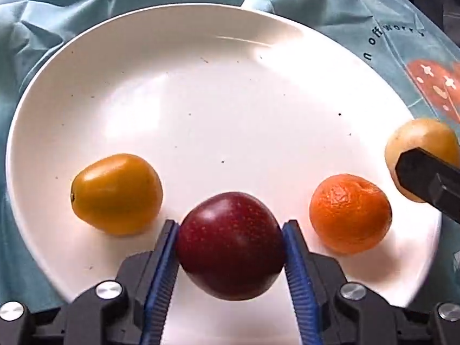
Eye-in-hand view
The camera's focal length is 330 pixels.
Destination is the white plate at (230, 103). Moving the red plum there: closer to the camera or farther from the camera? farther
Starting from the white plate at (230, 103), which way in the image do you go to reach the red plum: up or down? down
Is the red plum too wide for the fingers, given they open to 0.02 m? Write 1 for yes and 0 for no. 1
